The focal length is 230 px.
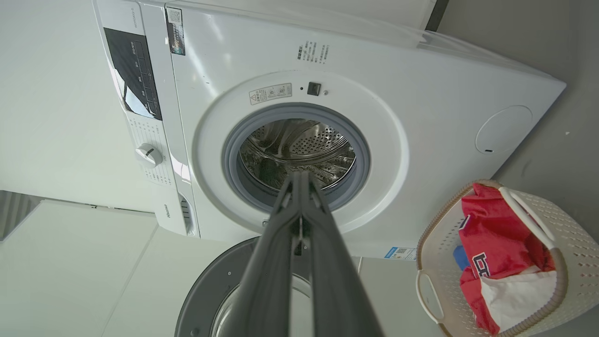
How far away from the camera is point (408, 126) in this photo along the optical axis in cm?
44.3

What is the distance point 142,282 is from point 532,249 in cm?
158.3

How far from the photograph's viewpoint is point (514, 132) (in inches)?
17.79

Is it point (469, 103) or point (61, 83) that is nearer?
point (469, 103)

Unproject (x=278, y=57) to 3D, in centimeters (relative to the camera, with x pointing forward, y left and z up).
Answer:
(36.7, 3.0, 17.4)

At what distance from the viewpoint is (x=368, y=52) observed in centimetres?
35.9

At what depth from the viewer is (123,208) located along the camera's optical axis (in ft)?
5.16

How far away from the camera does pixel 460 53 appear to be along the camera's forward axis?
36.7 cm

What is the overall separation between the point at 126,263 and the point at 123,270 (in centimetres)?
4.0

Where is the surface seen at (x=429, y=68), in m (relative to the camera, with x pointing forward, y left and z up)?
(0.374, -0.218, 0.162)

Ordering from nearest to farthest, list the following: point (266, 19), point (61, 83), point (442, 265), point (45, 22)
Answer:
point (266, 19) → point (442, 265) → point (45, 22) → point (61, 83)

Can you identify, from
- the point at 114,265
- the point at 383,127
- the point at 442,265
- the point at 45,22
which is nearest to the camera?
the point at 383,127

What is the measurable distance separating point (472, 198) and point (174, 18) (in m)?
0.60

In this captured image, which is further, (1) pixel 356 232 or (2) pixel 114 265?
(2) pixel 114 265

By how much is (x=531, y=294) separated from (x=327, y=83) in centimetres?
49.5

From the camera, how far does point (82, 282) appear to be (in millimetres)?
1176

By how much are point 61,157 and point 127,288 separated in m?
0.86

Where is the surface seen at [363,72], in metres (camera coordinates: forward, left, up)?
(0.379, -0.109, 0.155)

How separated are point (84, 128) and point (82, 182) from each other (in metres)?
0.48

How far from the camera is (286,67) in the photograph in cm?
37.7

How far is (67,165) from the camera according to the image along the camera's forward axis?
135.1 centimetres

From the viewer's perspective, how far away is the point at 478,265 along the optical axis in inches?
16.95

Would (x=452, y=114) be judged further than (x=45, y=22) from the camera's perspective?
No
